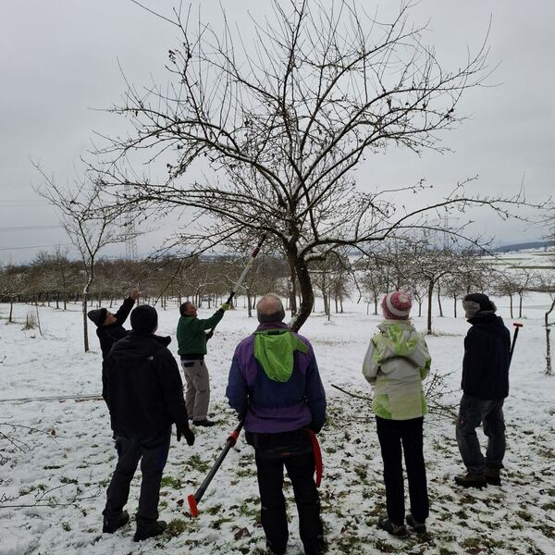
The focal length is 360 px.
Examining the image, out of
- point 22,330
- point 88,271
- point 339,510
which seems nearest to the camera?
point 339,510

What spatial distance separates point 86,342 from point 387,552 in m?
11.4

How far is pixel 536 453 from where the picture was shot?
15.6 feet

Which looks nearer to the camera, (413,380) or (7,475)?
(413,380)

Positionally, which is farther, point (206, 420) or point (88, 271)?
point (88, 271)

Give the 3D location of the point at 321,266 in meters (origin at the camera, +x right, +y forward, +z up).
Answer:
(1.00, 8.06, 0.24)

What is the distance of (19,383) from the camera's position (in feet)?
26.8

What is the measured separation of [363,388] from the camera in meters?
9.10

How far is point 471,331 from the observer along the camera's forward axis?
3.91 m

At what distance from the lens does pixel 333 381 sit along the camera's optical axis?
987 cm

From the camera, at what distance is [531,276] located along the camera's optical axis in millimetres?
35594

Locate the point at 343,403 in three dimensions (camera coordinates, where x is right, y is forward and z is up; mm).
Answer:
(1358, 7293, -2592)

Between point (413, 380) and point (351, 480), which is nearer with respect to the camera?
point (413, 380)

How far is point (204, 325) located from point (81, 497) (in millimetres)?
2670

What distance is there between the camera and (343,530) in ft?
10.3

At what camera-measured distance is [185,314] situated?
19.1ft

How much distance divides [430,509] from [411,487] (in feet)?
2.12

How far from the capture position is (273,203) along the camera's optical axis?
236 inches

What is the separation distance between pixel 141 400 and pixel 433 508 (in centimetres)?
294

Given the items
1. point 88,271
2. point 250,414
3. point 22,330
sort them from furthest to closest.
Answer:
point 22,330, point 88,271, point 250,414

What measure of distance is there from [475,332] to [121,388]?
3600 mm

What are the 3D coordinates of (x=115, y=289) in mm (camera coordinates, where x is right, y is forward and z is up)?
(-17310, 37875, -1233)

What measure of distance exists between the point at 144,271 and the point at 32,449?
9.36 feet
